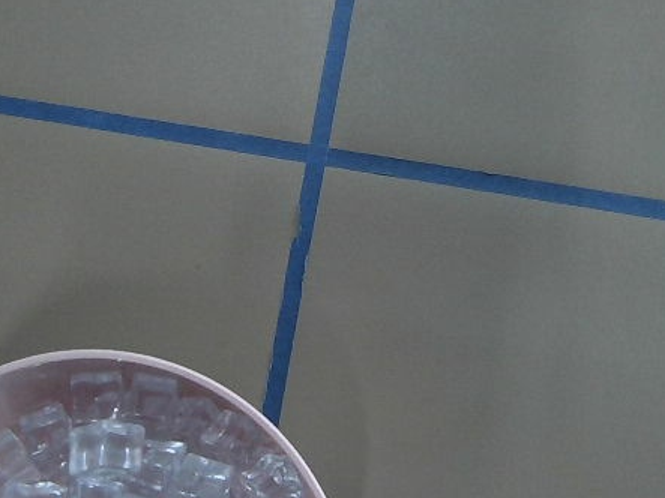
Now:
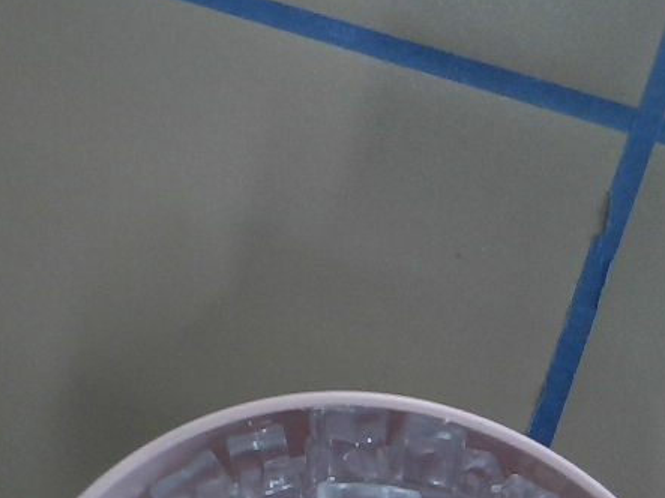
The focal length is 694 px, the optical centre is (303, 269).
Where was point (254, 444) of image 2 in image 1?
[42, 422]
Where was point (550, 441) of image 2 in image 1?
[282, 391]
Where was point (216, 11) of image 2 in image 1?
[1, 114]
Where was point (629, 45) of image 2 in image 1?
[297, 101]
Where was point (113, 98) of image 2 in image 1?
out of view
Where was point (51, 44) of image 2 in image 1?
out of view
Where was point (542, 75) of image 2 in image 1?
[239, 130]
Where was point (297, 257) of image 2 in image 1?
[81, 284]
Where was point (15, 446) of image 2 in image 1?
out of view
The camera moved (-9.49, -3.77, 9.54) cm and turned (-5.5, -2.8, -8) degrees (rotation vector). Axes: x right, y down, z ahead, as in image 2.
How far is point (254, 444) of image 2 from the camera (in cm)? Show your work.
Same point in image 1: (42, 422)
Lens distortion: small
Corrected for the turn = (42, 422) rotated by (5.5, 2.8, 8) degrees = (70, 317)
Shift in x = 70 - 254 = -184 px
Pixels from centre = 70 - 303 = -233 px
Depth = (focal length · move right - pixels from centre · move ahead) / shift = (694 · (-9.49) - (-233) · 9.54) / (-184) = (-6586.06 - (-2222.82)) / (-184) = -4363.24 / (-184) = 23.7 cm
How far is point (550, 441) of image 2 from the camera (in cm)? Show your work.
Same point in image 1: (282, 391)
Lens distortion: small
Corrected for the turn = (282, 391) rotated by (5.5, 2.8, 8) degrees = (304, 322)
Shift in x = 304 - 550 = -246 px
Pixels from centre = 304 - 303 = 1 px
Depth = (focal length · move right - pixels from centre · move ahead) / shift = (694 · (-9.49) - 1 · 9.54) / (-246) = (-6586.06 - 9.54) / (-246) = -6595.6 / (-246) = 26.8 cm
